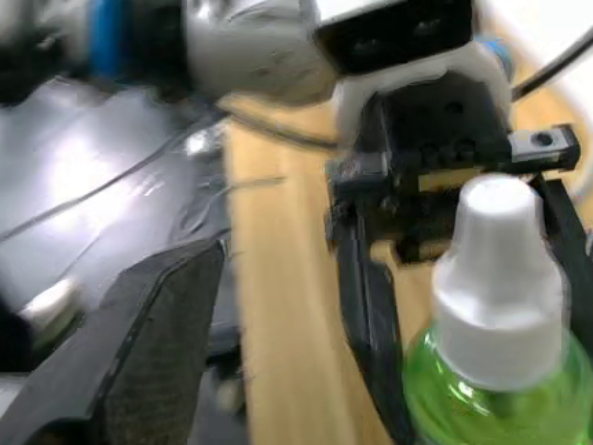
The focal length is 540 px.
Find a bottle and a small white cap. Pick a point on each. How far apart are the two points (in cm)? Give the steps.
Bottle: pixel (498, 378), depth: about 11.0 cm
Small white cap: pixel (498, 281), depth: about 10.0 cm
Difference in the image plane: about 2.2 cm
Depth difference = 11.0 - 10.0 = 1.0 cm
Distance = sqrt(difference in the image plane^2 + depth difference^2) = sqrt(2.2^2 + 1.0^2) = 2.4 cm
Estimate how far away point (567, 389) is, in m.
0.12
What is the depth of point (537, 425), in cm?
11.4
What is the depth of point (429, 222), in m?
0.18
